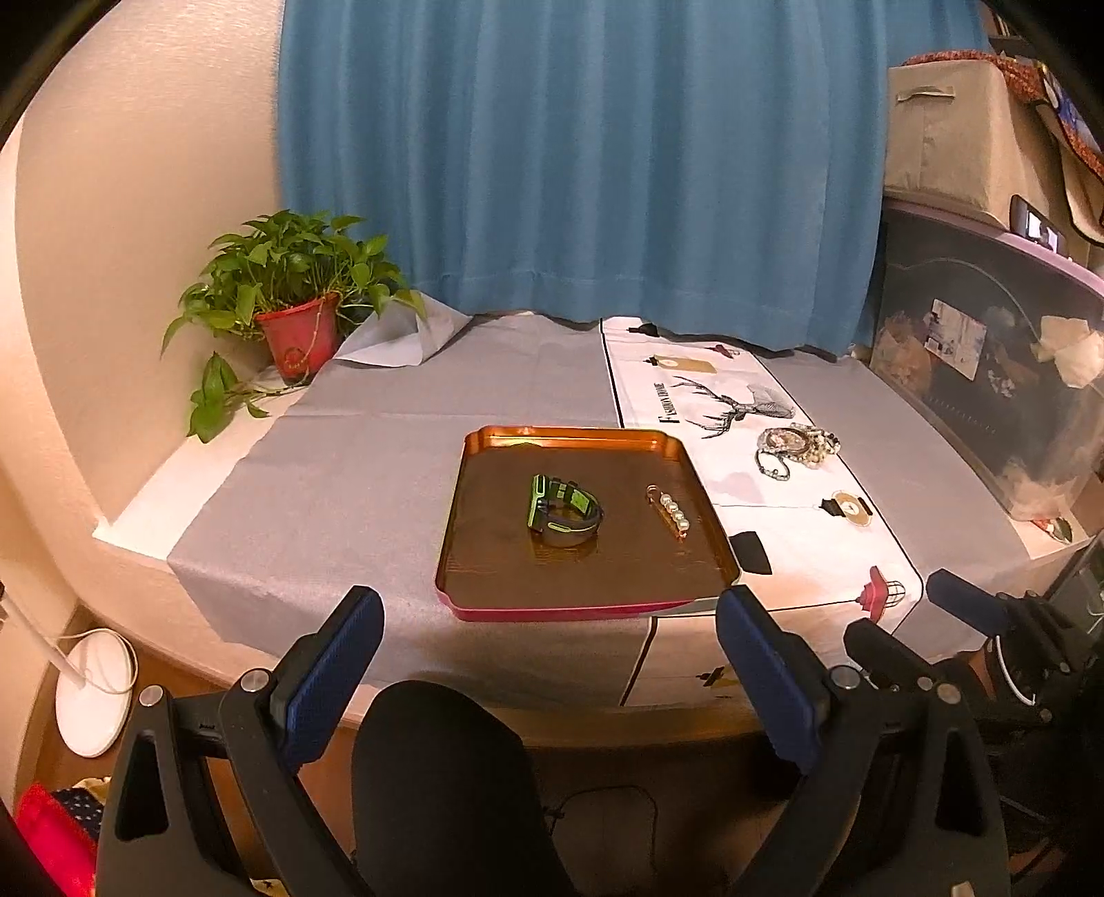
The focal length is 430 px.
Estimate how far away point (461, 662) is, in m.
0.340
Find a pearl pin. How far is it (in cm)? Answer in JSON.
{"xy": [668, 509], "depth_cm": 41.3}
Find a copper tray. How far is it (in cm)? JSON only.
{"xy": [475, 594], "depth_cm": 33.5}
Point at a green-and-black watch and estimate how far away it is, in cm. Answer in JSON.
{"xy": [563, 513], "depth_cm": 41.1}
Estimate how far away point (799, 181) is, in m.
0.560
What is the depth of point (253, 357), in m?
0.662
